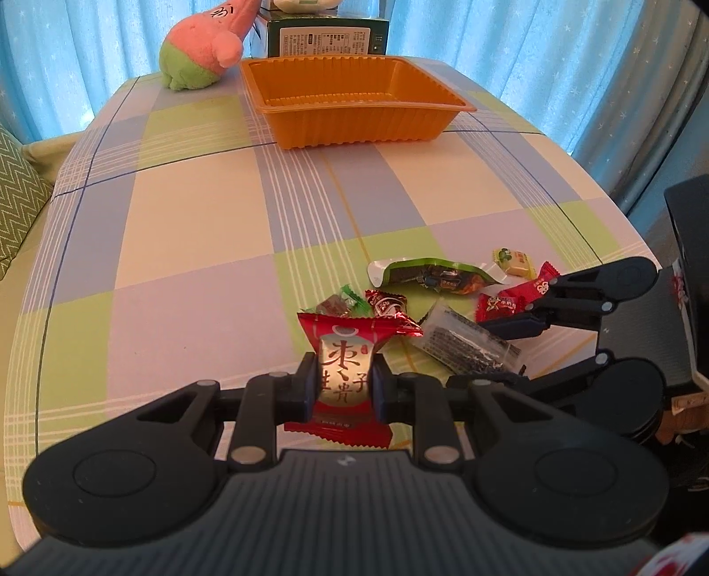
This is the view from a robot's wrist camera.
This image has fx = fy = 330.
distance from camera to the spot at (x=164, y=53): 40.7 cm
farther from viewpoint the spot at (x=62, y=271) vs the spot at (x=336, y=122): the spot at (x=336, y=122)
measured depth of the spot at (x=122, y=81): 68.5 cm
the spot at (x=519, y=227) vs the spot at (x=134, y=387) farther: the spot at (x=519, y=227)
